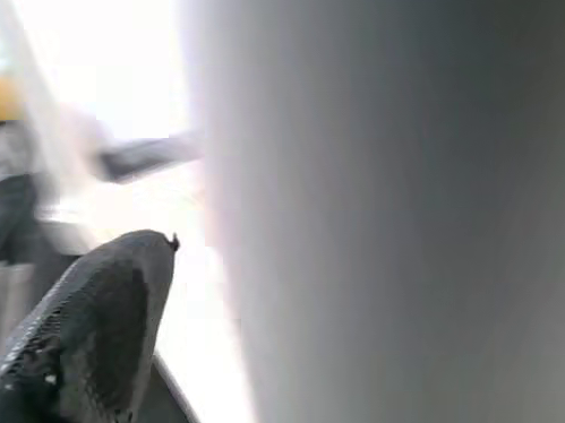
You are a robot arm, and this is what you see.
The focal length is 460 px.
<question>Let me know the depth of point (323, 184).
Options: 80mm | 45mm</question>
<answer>45mm</answer>
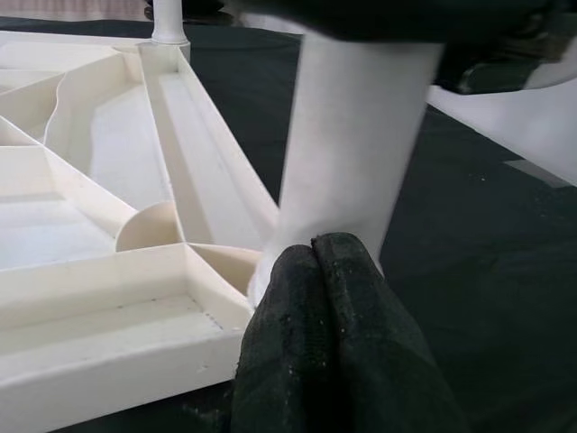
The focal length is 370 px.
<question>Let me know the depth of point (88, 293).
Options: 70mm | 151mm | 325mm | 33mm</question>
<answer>151mm</answer>
